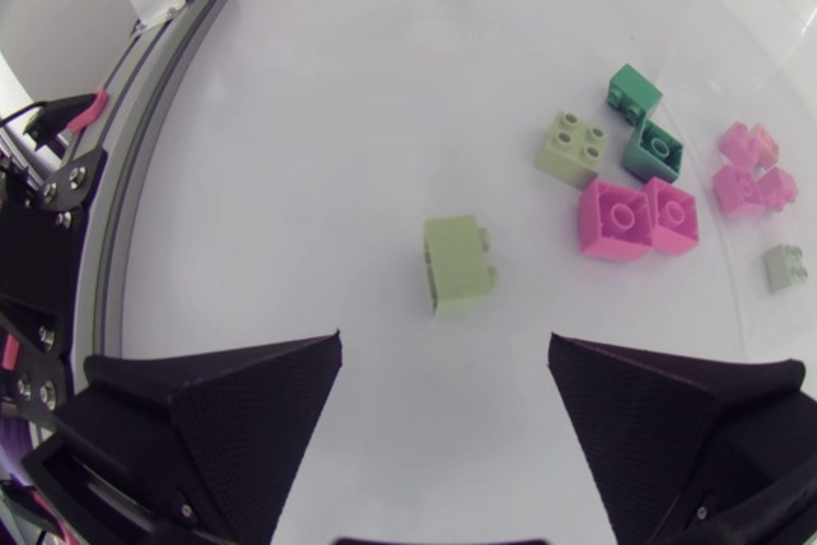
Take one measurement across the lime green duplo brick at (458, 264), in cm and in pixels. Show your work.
Actual span ~ 2.0 cm
Endpoints: (427, 269), (484, 261)
Span in the image = sqrt((484 - 427)**2 + (269 - 261)**2) = 58 px
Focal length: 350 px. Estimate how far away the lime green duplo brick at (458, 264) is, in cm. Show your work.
Depth = focal length * actual span / span in the image = 350 * 2.0 / 58 = 12.1 cm
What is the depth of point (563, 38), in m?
0.23
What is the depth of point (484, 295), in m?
0.12
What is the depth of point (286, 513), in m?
0.10
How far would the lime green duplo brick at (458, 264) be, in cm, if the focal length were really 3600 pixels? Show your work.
Depth = focal length * actual span / span in the image = 3600 * 2.0 / 58 = 124.1 cm
